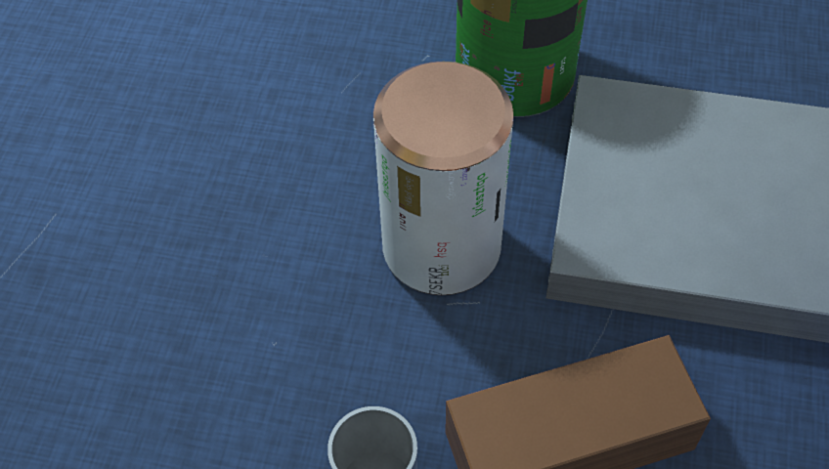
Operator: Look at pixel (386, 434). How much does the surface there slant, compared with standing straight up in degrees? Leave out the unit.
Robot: 1
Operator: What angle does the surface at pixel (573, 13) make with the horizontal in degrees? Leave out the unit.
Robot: 90
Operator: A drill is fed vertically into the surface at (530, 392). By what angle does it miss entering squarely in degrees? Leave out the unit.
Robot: 0
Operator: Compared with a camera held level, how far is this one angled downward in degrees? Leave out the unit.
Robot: 57
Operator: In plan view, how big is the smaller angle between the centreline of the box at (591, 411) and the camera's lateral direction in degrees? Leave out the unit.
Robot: 17
